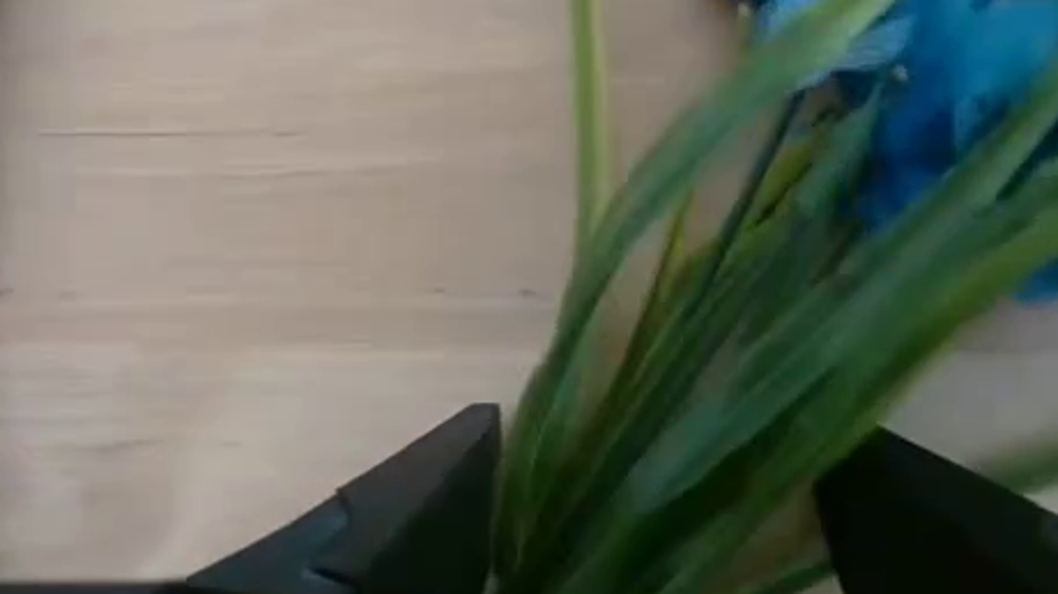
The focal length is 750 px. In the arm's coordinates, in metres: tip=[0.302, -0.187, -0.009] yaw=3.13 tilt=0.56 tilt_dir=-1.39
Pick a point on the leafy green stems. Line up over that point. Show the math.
Leafy green stems: pixel (730, 351)
Spot straight below the gripper: (667, 431)
Offset right in the image ≈ 0.009 m
Offset up in the image ≈ 0.011 m
Image right, in the arm's axes = (cos(yaw), sin(yaw)) = (cos(3.13), sin(3.13)) = (-1.000, 0.012)
Image up, in the arm's axes = (-sin(yaw), cos(yaw)) = (-0.012, -1.000)
Move = offset right * image right + offset up * image up = 0.009 * (-1.000, 0.012) + 0.011 * (-0.012, -1.000) = (-0.009, -0.011) m
New position = tip + move = (0.302, -0.187) + (-0.009, -0.011) = (0.293, -0.198) m
Distance to move = sqrt((-0.009)^2 + (-0.011)^2) = 0.014 m
Lined up before moving (within 0.02 m)? 0.014 < 0.02, so yes
